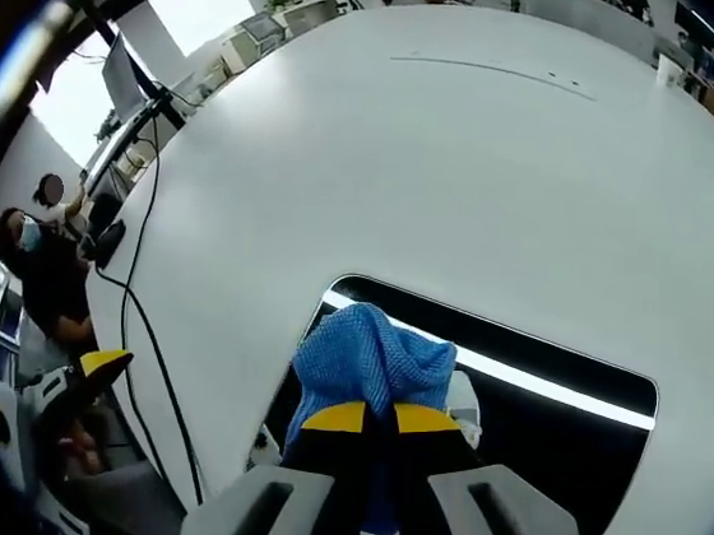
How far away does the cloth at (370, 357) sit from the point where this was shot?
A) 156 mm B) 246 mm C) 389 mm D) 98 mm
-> D) 98 mm
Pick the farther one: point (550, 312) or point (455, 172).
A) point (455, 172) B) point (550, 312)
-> A) point (455, 172)
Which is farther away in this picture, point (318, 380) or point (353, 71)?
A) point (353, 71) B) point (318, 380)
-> A) point (353, 71)
